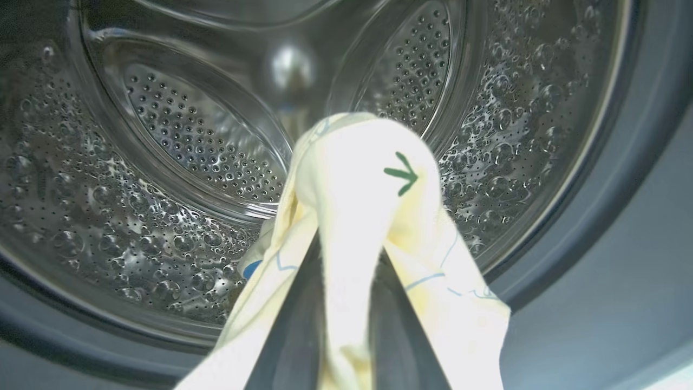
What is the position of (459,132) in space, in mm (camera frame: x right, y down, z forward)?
(169, -81, 392)

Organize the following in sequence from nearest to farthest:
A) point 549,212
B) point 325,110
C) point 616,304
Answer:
point 616,304
point 549,212
point 325,110

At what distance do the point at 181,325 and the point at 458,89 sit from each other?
424mm

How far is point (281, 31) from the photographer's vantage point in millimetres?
294

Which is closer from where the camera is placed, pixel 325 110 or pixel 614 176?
pixel 614 176

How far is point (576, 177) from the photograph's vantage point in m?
0.149

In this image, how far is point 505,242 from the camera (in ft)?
0.613

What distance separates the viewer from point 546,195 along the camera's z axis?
16.8 centimetres

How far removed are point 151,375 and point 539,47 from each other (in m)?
0.431

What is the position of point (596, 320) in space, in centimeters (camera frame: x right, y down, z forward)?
(12.3, 6.6, 12.3)

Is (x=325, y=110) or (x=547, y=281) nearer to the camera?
(x=547, y=281)

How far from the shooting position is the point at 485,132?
1.154 feet

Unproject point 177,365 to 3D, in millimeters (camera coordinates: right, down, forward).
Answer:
(-107, 113, 162)

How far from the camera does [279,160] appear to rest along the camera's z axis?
404mm

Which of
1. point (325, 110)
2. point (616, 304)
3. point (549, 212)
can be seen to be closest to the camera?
point (616, 304)

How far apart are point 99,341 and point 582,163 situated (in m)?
0.291

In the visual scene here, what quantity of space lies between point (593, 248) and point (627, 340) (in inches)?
1.78

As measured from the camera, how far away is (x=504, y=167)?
0.314 metres

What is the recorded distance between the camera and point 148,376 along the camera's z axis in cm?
14.6

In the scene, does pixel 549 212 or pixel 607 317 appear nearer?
pixel 607 317

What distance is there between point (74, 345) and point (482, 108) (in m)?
0.446

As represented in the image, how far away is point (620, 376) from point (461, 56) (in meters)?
0.371

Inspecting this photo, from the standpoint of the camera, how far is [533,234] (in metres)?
0.170
